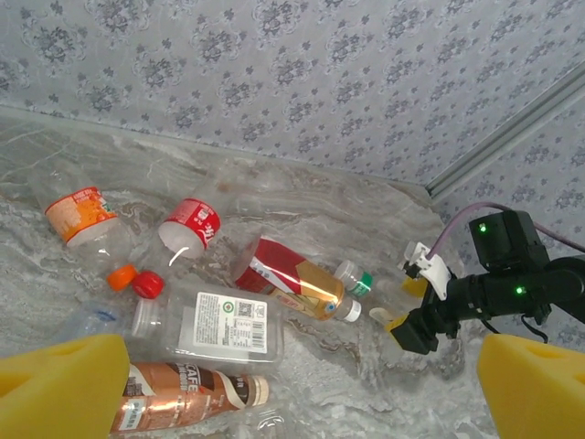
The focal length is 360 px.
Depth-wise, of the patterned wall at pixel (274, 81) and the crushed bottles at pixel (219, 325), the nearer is the crushed bottles.
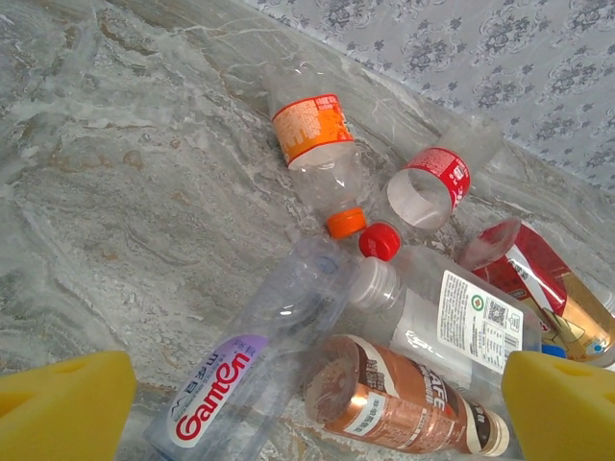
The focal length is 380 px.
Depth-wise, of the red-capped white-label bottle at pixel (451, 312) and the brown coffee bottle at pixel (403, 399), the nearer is the brown coffee bottle.
